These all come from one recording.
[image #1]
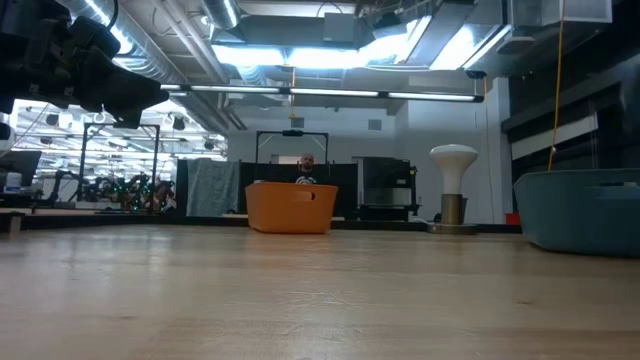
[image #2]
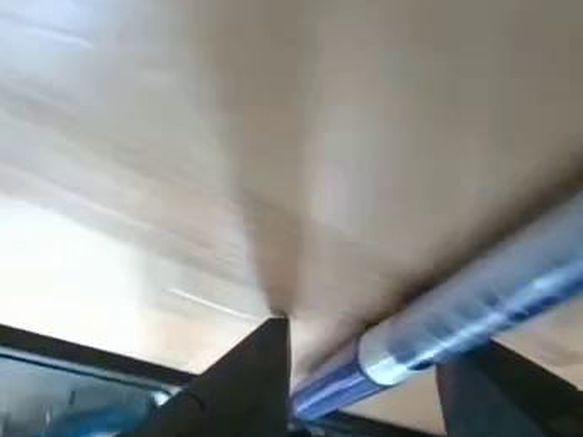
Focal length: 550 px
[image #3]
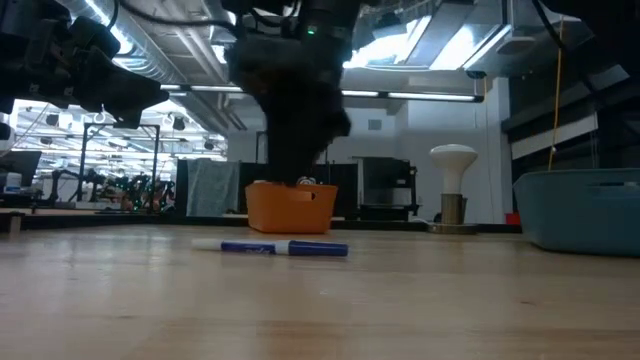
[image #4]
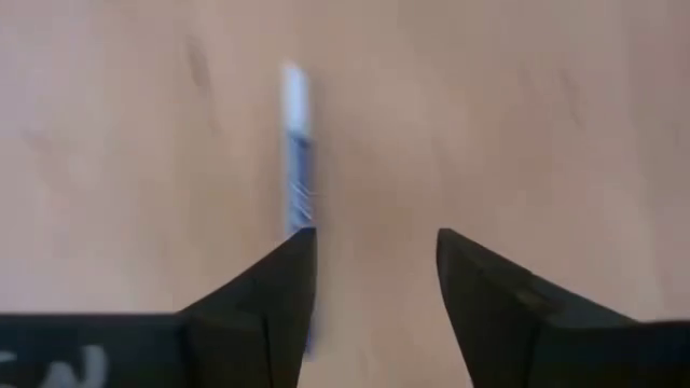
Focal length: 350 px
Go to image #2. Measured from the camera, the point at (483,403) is eighty-five millimetres away.
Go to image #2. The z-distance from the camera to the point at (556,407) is sixty-seven millimetres.
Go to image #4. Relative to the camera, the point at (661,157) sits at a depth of one hundred sixty millimetres.
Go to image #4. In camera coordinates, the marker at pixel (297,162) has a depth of one hundred sixty-seven millimetres.
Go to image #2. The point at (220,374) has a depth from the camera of seventy-four millimetres.
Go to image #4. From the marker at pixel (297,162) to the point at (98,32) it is one hundred fourteen millimetres.
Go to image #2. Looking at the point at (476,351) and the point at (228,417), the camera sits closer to the point at (228,417).
